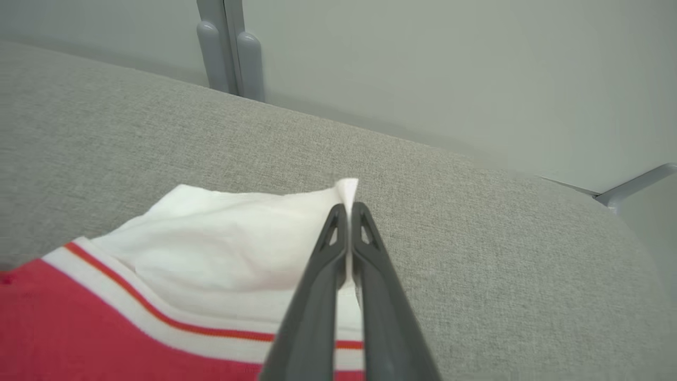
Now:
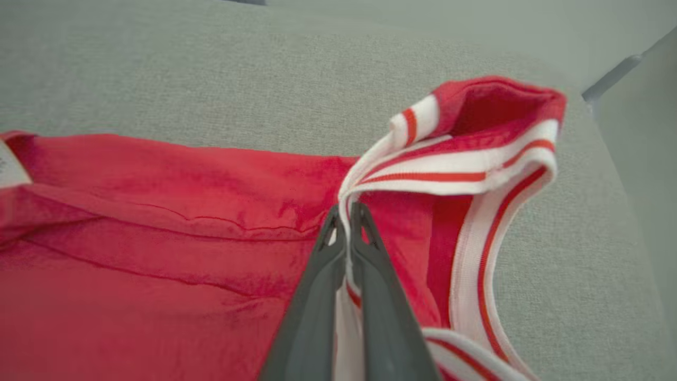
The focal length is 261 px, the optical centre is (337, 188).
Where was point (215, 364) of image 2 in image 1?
out of view
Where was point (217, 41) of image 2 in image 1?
[99, 188]
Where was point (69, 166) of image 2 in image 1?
out of view
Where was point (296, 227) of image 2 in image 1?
out of view
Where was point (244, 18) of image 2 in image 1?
[161, 140]
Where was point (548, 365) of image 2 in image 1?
out of view
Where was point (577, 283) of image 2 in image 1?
out of view
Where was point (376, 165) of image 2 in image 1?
moved
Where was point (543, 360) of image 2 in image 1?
out of view
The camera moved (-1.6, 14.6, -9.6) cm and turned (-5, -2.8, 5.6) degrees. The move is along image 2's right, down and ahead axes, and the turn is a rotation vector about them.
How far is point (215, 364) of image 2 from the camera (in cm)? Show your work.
Match in image 1: out of view, so can't triangulate
Estimated depth ≈ 14.6 cm
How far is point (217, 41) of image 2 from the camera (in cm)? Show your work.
Match in image 1: (99, 188)
Lens distortion: too large to triangulate
Estimated depth ≈ 25.5 cm
